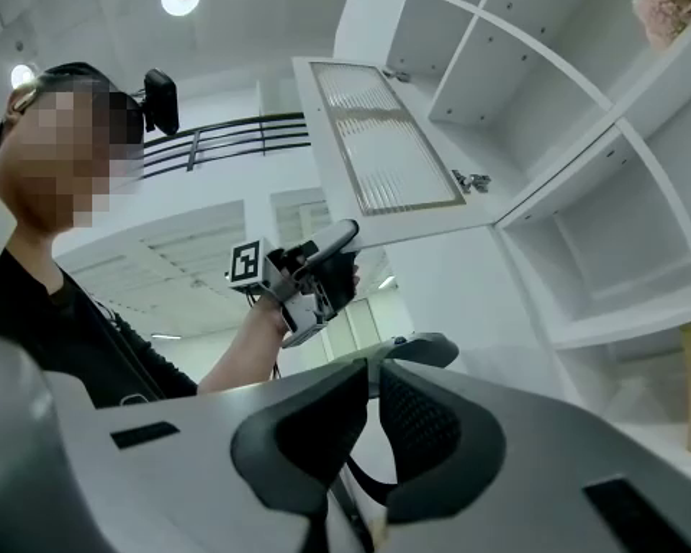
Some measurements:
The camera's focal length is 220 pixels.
depth to the door at x=390, y=156: 38.1 centimeters
depth to point x=291, y=403: 7.0 centimeters
depth to point x=436, y=307: 116.0 centimeters
depth to point x=288, y=228: 254.9 centimeters
depth to point x=208, y=300: 402.2 centimeters
depth to point x=517, y=288: 34.6 centimeters
camera proximity point x=441, y=282 vs point x=369, y=167: Point x=369, y=167
